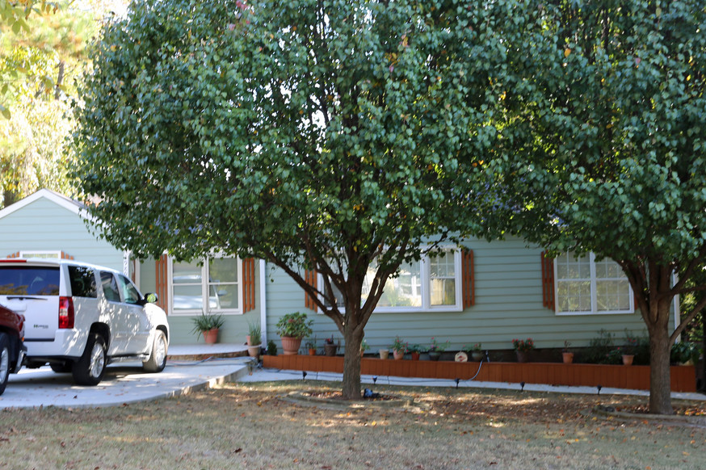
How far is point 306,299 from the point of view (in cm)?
1774

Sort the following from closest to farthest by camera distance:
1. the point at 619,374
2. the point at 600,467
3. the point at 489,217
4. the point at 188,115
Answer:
the point at 600,467, the point at 188,115, the point at 489,217, the point at 619,374

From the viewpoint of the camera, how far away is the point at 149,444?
23.1ft

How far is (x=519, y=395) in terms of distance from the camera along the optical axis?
1392 cm

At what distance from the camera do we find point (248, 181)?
8835mm

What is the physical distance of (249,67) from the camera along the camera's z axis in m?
9.33

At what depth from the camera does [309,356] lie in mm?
16772

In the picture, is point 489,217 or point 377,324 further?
point 377,324

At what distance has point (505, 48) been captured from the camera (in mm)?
9456

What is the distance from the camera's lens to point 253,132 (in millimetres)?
9569

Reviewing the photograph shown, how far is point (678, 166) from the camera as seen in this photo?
9443mm

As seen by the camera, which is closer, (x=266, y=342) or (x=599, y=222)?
(x=599, y=222)

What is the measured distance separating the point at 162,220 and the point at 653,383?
23.8ft

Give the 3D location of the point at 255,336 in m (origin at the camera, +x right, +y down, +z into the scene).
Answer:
(-2.18, 2.27, 17.71)

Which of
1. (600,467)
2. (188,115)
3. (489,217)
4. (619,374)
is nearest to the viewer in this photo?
(600,467)

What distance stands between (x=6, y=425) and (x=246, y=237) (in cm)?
400

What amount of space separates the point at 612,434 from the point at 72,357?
7084 mm

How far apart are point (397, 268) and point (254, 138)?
3.47 metres

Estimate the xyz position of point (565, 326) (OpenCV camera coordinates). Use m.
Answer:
(4.66, 2.02, 17.70)

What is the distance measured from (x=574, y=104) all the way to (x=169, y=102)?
4828mm

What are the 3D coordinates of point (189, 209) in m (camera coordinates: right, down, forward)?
(-2.04, -0.32, 9.83)

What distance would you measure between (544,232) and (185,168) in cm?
487
